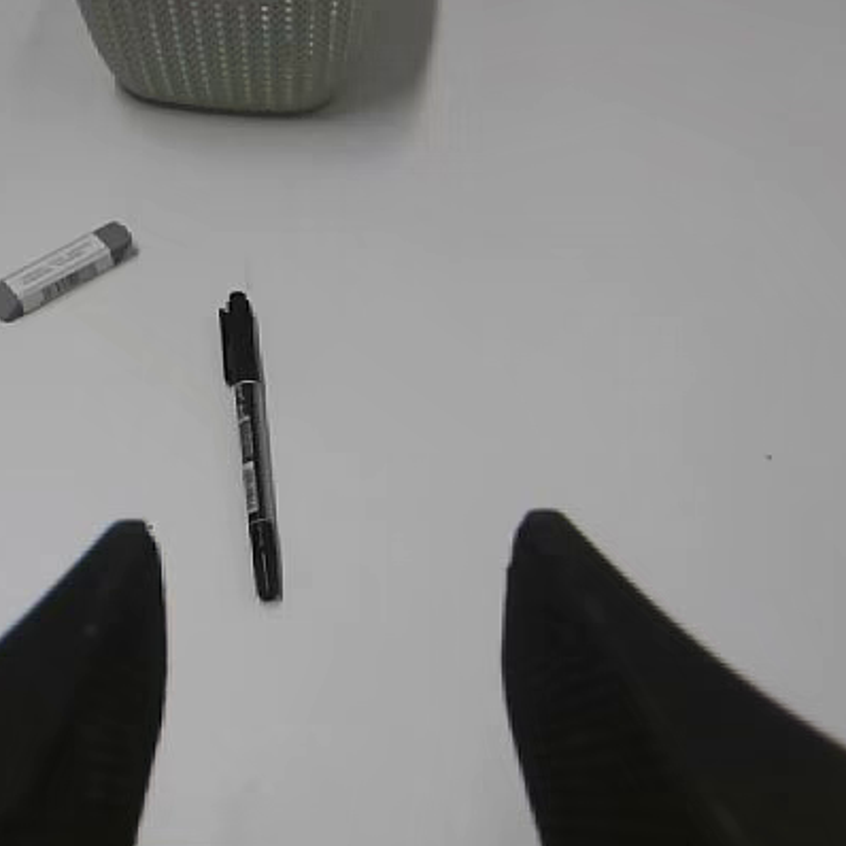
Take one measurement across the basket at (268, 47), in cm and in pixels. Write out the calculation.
True size ≈ 13.4 cm
Edge pixels: (81, 10), (370, 10)
Apparent size = 370 - 81 = 289 px
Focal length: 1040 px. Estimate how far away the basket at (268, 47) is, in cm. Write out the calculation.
Depth = focal length × true size / apparent size = 1040 × 13.4 / 289 = 48.2 cm
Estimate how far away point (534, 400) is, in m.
0.42
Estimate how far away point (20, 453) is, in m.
0.40
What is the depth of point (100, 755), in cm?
9.3
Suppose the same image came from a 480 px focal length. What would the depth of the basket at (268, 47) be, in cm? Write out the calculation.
Depth = focal length × true size / apparent size = 480 × 13.4 / 289 = 22.3 cm
